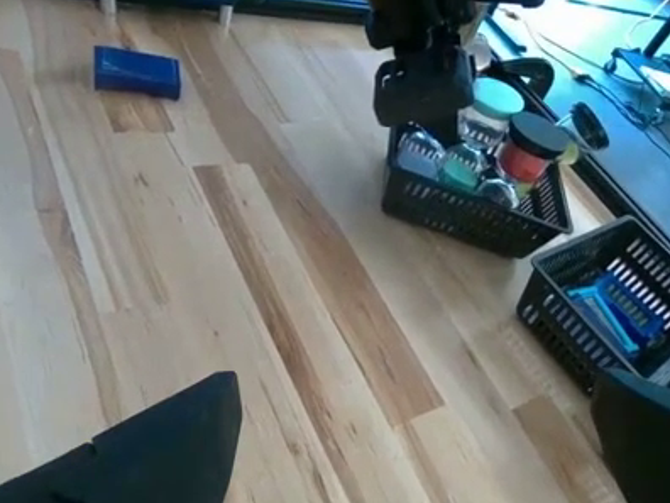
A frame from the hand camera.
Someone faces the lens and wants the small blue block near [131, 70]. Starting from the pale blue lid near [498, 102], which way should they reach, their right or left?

right

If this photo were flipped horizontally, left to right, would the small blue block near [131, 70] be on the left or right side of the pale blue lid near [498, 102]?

right

